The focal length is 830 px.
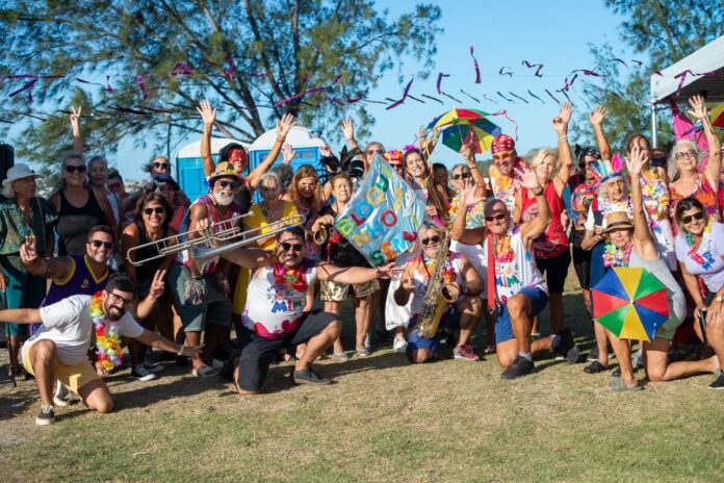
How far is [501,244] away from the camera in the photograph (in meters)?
7.11

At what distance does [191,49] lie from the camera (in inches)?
854

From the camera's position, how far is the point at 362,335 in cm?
788

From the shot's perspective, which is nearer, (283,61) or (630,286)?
(630,286)

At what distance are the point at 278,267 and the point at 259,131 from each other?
634 inches

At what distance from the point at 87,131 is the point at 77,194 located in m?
15.2

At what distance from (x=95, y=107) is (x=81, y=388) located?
47.8 feet

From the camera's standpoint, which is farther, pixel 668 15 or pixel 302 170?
pixel 668 15

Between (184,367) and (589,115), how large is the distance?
14.8ft

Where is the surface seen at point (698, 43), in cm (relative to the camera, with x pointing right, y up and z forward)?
(818, 481, 2016)

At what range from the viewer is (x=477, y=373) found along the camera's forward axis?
6.93m

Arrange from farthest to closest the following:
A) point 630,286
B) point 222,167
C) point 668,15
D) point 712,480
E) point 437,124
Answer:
point 668,15
point 437,124
point 222,167
point 630,286
point 712,480

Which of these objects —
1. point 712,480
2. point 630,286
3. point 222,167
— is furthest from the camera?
point 222,167

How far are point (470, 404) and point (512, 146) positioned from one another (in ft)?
9.21

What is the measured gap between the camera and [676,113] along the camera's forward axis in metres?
10.5

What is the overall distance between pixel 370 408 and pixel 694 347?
9.79ft

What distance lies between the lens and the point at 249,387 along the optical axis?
252 inches

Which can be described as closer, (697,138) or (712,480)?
(712,480)

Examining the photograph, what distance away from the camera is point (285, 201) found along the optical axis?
747 cm

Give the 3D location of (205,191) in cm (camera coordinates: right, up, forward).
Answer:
(-341, 110, 1806)

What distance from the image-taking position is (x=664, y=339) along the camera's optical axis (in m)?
6.30

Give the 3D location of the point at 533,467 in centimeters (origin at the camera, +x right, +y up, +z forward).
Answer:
(93, -123, 452)

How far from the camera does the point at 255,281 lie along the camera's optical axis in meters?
6.74
